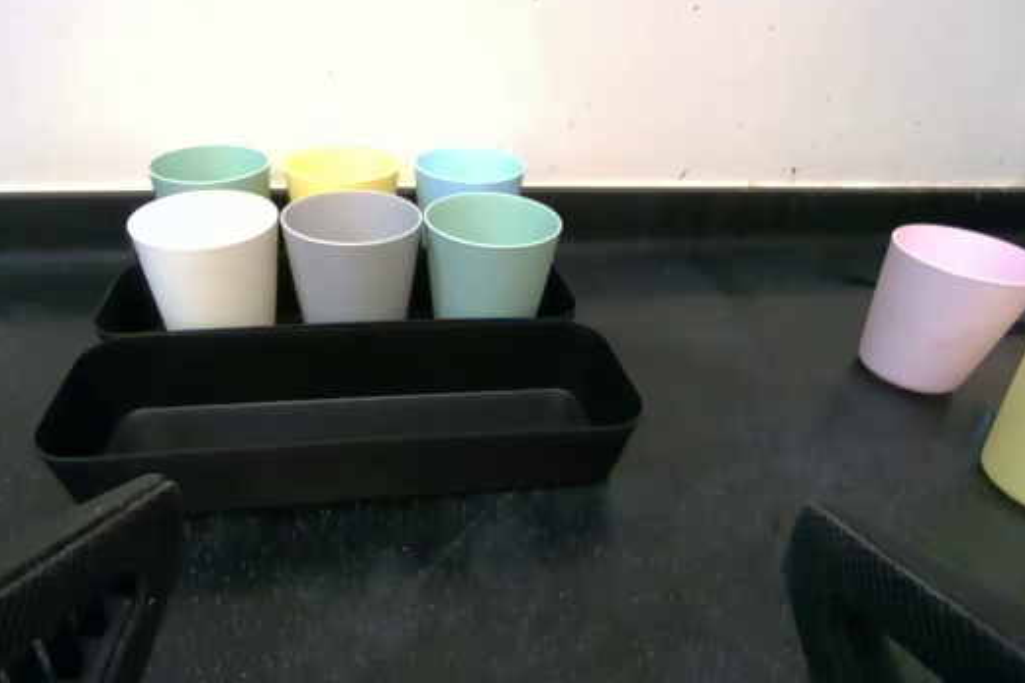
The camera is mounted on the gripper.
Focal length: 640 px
### Would light from a torch held at the green cup near x=493, y=218 have to travel left or right across the picture to reach the pale pink cup near x=961, y=281?
(A) left
(B) right
B

### If the arm reached for the image centre instead of the pale pink cup near x=961, y=281, which way would it need to shift to reach the pale pink cup near x=961, y=281, right or left?
(A) left
(B) right
B

